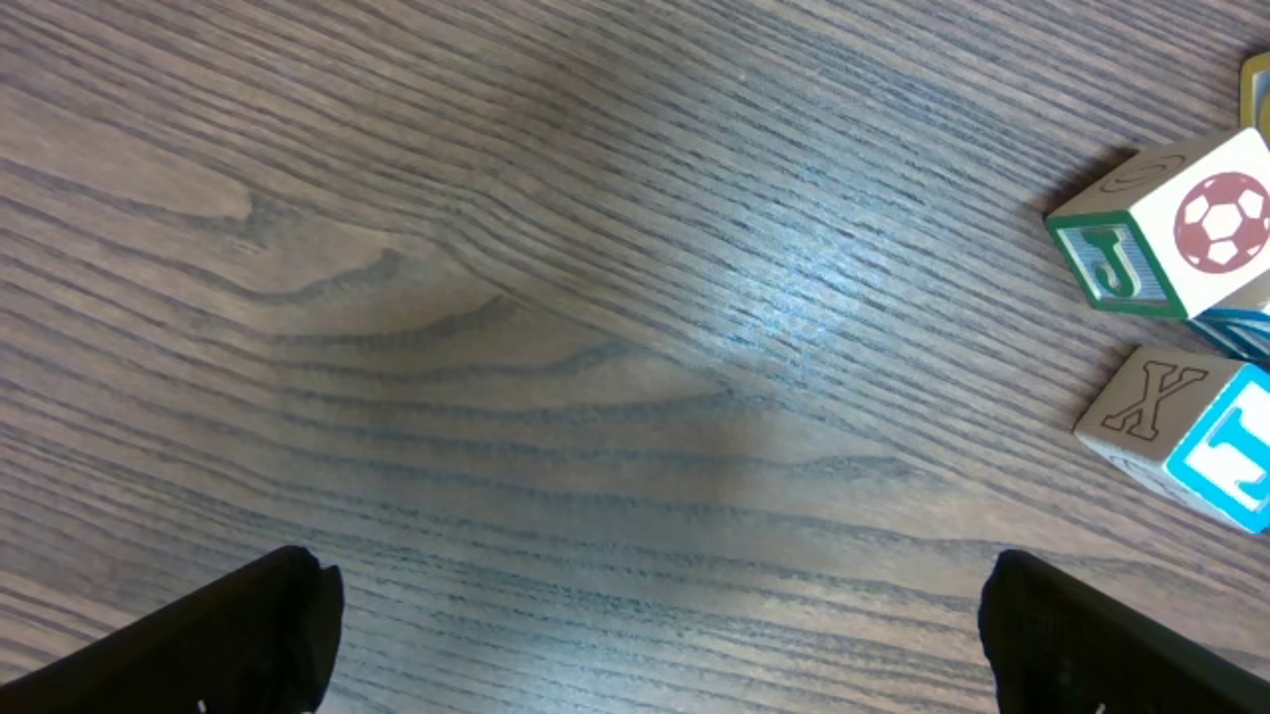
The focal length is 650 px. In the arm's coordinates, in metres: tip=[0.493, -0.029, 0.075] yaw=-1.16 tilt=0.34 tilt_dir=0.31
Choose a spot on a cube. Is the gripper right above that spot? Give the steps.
Cube: pixel (1161, 235)
Where the gripper would land: (624, 450)
Error right in the image: about 0.115 m
Error up in the image: about 0.056 m
Image right, in the arm's axes = (cos(yaw), sin(yaw)) = (cos(-1.16), sin(-1.16)) = (0.399, -0.917)
Image up, in the arm's axes = (-sin(yaw), cos(yaw)) = (0.917, 0.399)
Move = error right * image right + error up * image up = 0.115 * (0.399, -0.917) + 0.056 * (0.917, 0.399) = (0.097, -0.083) m
Target = tip + move = (0.493, -0.029) + (0.097, -0.083) = (0.590, -0.112) m
Length of the move = sqrt(0.097^2 + (-0.083)^2) = 0.128 m
Lined up (within 0.02 m)? 0.128 >= 0.02, so no
